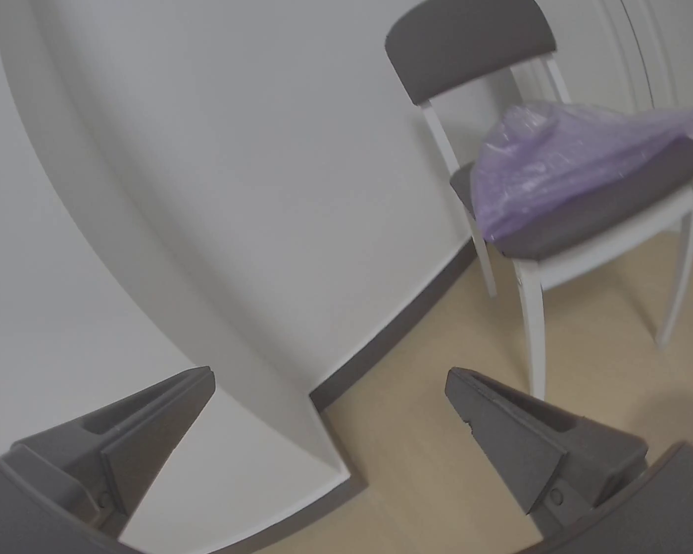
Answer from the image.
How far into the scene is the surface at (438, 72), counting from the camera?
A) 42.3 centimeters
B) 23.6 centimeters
A
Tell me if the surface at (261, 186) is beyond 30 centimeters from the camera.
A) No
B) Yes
B
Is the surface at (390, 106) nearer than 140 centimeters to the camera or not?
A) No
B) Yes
B
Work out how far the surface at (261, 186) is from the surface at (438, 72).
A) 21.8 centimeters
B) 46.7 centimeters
B
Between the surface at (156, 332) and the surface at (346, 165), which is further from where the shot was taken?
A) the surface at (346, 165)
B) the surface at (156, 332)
A
